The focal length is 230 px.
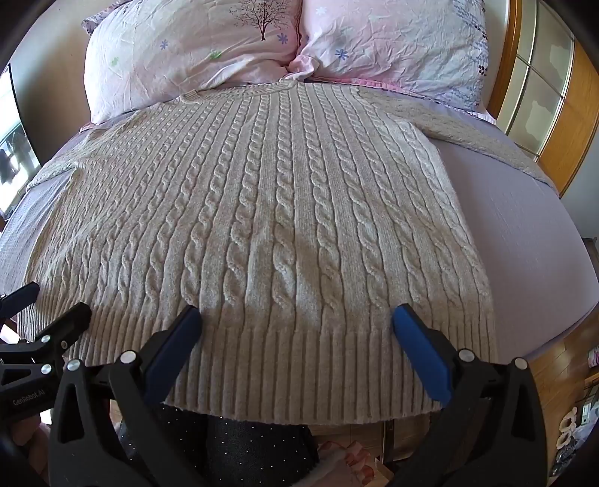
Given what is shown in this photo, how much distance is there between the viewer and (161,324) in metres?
0.117

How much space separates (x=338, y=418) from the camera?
9.3cm

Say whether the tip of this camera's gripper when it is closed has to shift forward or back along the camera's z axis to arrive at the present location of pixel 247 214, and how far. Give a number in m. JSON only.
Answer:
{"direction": "forward", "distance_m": 0.036}

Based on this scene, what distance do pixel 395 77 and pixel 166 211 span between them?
0.468m

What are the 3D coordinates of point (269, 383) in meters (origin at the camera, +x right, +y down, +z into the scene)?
(-0.014, 0.071, 0.104)

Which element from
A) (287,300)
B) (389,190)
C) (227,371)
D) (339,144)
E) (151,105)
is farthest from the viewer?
(151,105)

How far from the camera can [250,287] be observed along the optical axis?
0.133 metres

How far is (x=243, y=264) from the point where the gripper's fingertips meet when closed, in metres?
0.044

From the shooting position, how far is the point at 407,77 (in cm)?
32.6

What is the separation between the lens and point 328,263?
142 millimetres

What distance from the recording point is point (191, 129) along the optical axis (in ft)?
0.835

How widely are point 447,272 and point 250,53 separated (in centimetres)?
46.2

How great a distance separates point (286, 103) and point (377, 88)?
0.744 feet

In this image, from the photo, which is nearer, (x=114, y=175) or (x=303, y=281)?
(x=303, y=281)

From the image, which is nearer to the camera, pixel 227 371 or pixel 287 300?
pixel 227 371

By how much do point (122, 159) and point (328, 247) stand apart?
0.288 metres

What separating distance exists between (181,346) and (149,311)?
0.051 metres

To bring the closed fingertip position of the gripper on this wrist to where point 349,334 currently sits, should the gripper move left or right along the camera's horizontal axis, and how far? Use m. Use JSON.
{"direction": "right", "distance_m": 0.028}

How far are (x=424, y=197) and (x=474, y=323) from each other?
11.5 cm

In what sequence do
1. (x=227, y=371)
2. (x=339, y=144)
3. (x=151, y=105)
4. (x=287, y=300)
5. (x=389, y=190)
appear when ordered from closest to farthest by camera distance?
(x=227, y=371) → (x=287, y=300) → (x=389, y=190) → (x=339, y=144) → (x=151, y=105)

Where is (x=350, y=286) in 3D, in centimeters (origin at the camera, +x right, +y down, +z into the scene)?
(3.2, 2.3, 13.3)

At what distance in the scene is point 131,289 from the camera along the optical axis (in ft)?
0.420

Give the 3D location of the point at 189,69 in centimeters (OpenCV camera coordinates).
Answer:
(-20.4, -34.1, 30.6)

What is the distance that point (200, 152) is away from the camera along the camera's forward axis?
0.217 m

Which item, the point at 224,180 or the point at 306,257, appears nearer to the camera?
the point at 306,257

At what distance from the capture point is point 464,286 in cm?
12.8

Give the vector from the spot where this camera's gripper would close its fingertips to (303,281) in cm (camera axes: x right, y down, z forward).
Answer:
(0.3, -1.7, 0.5)
